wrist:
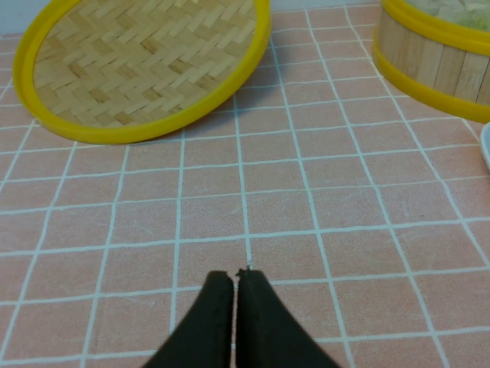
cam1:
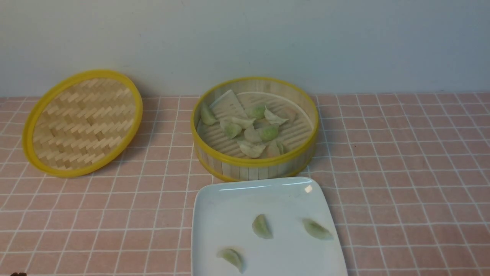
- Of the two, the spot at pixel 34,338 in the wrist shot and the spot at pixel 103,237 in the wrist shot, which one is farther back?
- the spot at pixel 103,237 in the wrist shot
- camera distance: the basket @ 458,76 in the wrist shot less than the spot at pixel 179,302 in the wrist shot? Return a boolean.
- false
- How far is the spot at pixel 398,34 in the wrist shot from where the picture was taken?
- about 42.1 centimeters
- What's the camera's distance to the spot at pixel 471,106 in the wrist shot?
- about 39.4 centimeters
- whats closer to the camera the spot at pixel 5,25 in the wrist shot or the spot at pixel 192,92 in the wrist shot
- the spot at pixel 192,92 in the wrist shot
